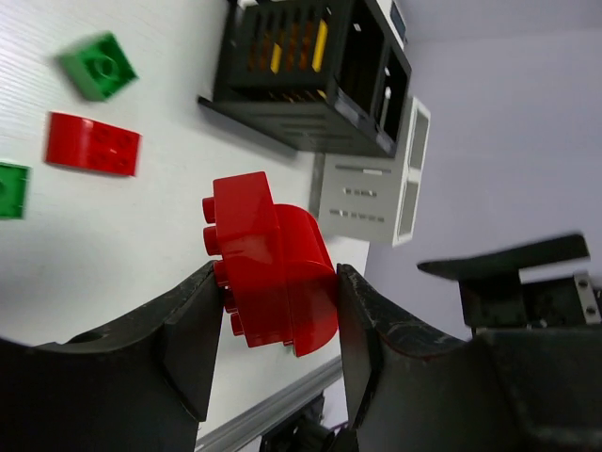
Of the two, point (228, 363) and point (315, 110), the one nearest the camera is point (315, 110).
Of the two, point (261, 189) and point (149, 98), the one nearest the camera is point (261, 189).
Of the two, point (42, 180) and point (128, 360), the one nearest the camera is point (128, 360).
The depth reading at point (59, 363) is 4.4 centimeters.
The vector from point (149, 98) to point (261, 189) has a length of 20.9 centimeters.
